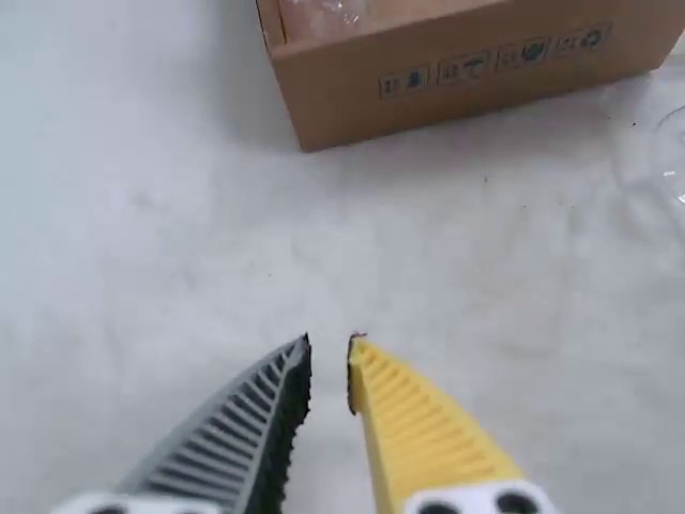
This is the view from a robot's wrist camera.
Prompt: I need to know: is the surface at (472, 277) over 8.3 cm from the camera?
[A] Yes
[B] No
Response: A

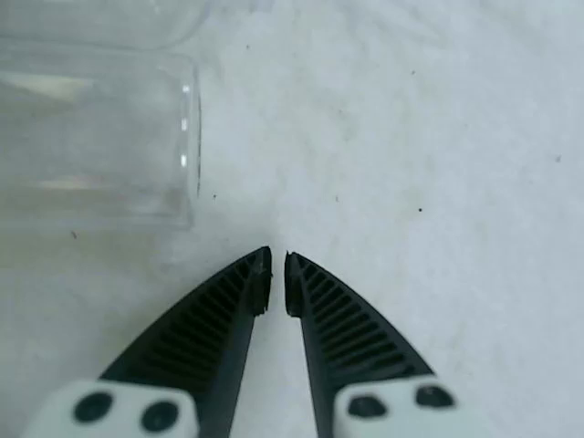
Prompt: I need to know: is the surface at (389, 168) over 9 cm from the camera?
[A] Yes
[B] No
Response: A

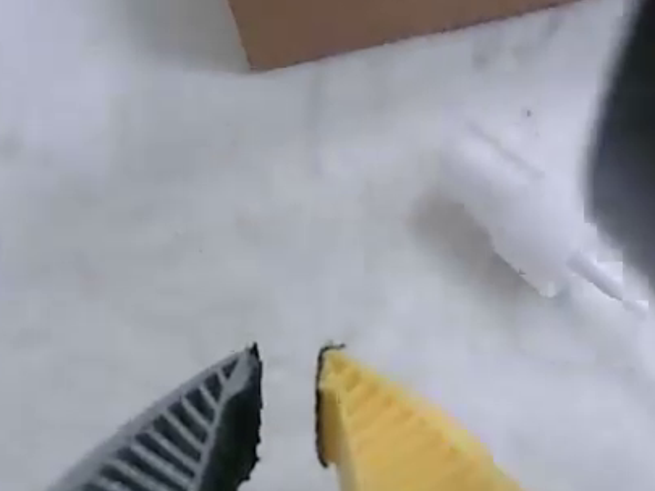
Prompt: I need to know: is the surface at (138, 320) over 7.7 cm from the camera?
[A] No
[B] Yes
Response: B

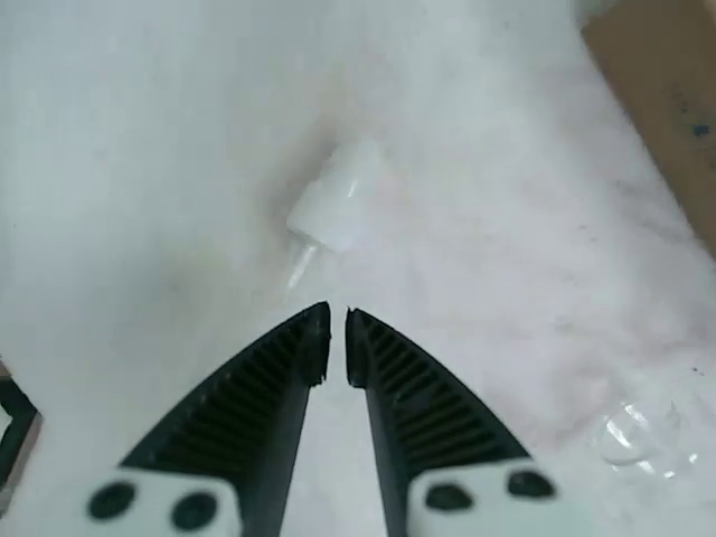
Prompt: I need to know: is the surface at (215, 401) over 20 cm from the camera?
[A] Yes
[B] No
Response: B

